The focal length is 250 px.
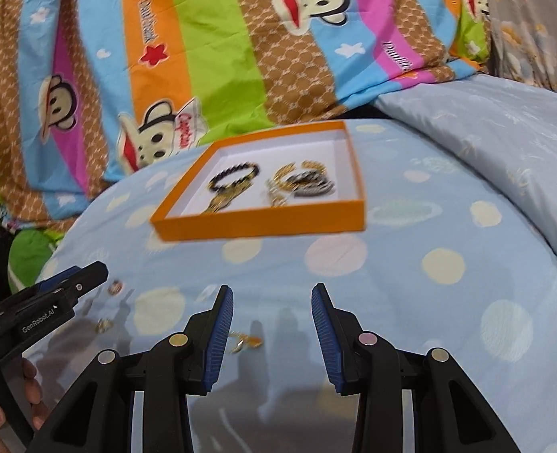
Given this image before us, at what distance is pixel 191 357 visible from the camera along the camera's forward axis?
0.07 m

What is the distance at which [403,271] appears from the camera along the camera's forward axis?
0.519 ft

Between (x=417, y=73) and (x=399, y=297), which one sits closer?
(x=399, y=297)

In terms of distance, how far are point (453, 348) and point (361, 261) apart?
0.09 metres

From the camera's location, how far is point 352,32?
0.42 metres

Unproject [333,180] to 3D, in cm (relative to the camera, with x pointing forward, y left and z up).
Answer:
(26.7, -6.1, 5.1)

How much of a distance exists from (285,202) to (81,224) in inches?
15.19

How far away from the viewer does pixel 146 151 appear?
448mm

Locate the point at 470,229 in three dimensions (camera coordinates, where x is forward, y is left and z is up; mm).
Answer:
(167, -165, -1)

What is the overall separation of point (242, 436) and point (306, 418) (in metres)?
0.04

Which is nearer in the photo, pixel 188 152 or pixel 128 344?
pixel 128 344

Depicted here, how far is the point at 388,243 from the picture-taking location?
181 mm

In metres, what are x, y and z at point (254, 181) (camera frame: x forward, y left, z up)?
(0.303, 0.029, 0.056)

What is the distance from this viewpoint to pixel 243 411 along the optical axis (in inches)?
4.33

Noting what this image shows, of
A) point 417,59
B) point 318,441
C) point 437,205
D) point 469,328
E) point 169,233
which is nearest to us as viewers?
point 318,441

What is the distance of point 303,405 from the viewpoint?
0.354 ft

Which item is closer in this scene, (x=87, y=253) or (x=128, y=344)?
(x=128, y=344)

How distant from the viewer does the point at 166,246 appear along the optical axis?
0.794 ft

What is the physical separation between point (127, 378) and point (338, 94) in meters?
0.50

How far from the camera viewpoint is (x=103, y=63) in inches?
14.54

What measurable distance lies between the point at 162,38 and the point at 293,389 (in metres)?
0.65

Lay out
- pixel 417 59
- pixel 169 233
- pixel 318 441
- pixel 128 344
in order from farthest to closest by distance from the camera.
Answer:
1. pixel 417 59
2. pixel 169 233
3. pixel 128 344
4. pixel 318 441

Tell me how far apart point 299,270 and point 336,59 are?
456 millimetres
